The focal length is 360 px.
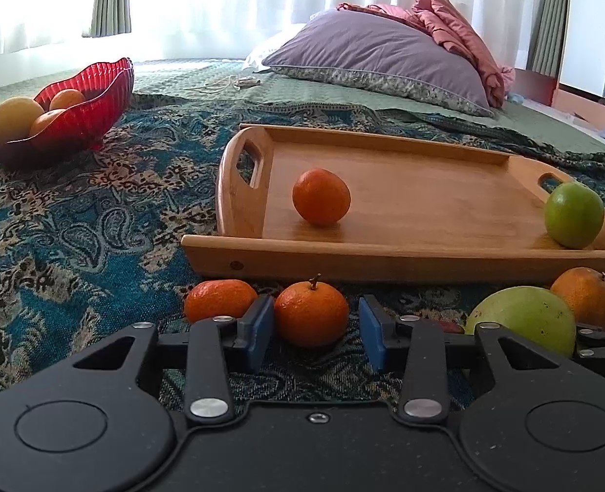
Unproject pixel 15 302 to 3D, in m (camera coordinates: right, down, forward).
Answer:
(-0.165, 0.037, 0.160)

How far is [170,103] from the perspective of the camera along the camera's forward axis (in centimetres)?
60.0

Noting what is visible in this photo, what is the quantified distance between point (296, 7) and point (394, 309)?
1643mm

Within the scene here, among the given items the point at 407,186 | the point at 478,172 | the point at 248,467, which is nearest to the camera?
the point at 248,467

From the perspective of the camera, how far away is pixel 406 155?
0.407 metres

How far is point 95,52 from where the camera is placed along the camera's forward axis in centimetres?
135.3

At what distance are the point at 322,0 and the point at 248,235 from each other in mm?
1604

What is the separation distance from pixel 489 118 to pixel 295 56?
0.580m

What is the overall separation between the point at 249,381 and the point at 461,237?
0.624 ft

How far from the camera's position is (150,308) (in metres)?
0.173

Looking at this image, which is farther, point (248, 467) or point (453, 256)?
point (453, 256)

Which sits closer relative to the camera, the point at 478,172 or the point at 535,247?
the point at 535,247

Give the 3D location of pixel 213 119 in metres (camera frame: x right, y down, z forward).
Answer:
(-0.133, -0.185, 0.507)

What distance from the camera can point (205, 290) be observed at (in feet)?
0.478

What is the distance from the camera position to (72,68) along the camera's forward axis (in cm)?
128.4

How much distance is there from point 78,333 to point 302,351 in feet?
0.360

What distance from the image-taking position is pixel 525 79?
1507 mm

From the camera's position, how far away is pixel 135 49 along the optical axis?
1.450 meters

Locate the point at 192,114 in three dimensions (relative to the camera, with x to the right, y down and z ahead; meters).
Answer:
(-0.175, -0.203, 0.529)

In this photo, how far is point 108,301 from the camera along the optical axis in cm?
16.7

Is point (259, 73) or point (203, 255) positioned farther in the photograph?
point (259, 73)

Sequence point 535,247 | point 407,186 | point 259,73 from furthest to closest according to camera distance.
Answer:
point 259,73, point 407,186, point 535,247

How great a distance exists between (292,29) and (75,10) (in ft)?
3.316
